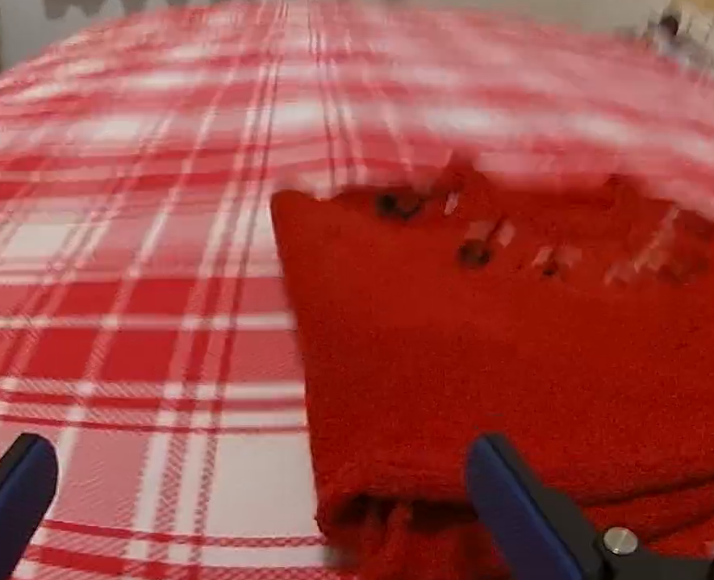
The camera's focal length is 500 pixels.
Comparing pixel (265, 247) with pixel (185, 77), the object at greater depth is pixel (185, 77).
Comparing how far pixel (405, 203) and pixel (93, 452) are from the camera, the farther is pixel (405, 203).
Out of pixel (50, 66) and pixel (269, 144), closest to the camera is pixel (269, 144).
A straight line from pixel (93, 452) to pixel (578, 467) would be 174 mm long.
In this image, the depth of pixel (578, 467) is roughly 146 mm.
